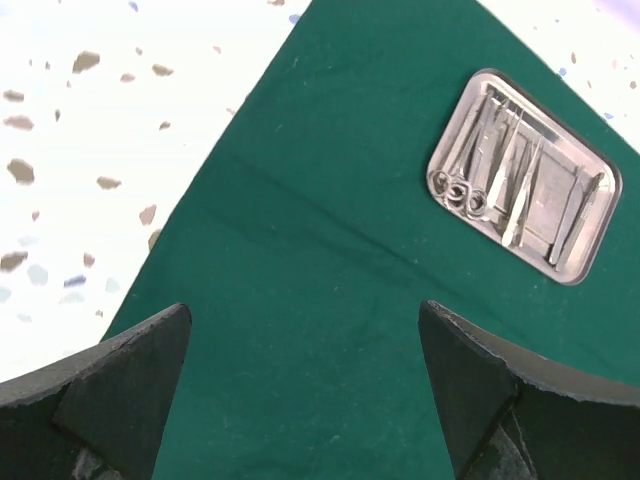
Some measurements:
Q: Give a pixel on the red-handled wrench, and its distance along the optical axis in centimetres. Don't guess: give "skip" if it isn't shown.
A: skip
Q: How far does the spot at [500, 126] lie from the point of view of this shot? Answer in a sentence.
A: Its depth is about 43.1 centimetres.
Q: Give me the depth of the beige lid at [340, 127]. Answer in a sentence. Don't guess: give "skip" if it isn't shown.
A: skip
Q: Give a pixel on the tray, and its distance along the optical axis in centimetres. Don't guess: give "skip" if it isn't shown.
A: [520, 175], 43.9 centimetres
